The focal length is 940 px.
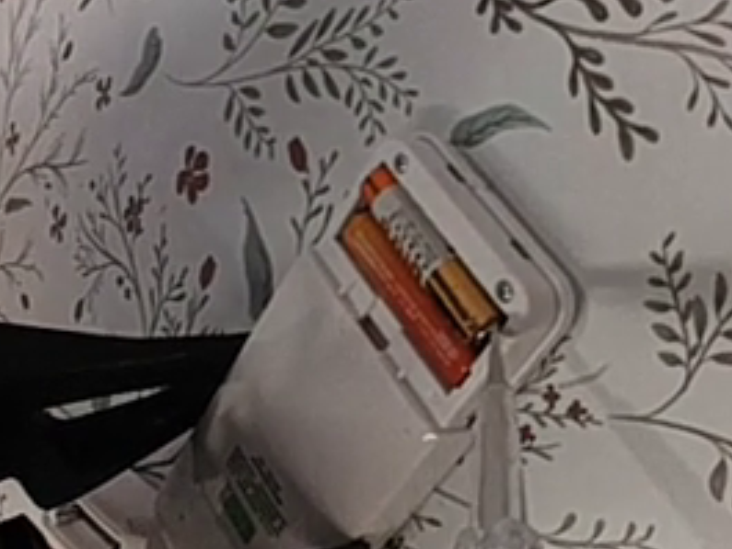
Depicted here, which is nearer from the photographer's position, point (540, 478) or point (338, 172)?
point (540, 478)

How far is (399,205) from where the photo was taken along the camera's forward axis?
18.8 cm

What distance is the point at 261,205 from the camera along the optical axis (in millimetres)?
245

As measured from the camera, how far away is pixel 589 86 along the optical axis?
17.2cm

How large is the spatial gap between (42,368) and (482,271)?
10.3cm

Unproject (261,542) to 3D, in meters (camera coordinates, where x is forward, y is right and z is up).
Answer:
(0.218, -0.026, -0.063)

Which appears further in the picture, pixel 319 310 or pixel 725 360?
pixel 319 310

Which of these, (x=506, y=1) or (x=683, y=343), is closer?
(x=683, y=343)

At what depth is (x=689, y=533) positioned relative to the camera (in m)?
0.156

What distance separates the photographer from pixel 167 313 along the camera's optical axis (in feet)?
0.915

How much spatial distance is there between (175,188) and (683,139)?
0.535ft

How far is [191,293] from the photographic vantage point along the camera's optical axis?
0.882 ft

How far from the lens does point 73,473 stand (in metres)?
0.234

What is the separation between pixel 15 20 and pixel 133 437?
0.743ft

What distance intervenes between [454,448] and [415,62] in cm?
8.4

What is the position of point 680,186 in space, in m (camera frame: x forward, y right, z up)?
(0.158, 0.055, 0.015)

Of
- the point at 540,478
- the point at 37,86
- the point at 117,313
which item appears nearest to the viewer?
the point at 540,478

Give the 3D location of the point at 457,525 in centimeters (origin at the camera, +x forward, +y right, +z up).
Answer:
(19.5, 1.9, -5.3)

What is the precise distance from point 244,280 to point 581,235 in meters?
0.106

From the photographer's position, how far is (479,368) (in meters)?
0.173

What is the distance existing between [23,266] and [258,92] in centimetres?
16.3

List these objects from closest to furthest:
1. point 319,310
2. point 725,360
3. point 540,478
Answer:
point 725,360
point 540,478
point 319,310

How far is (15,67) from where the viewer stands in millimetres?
376
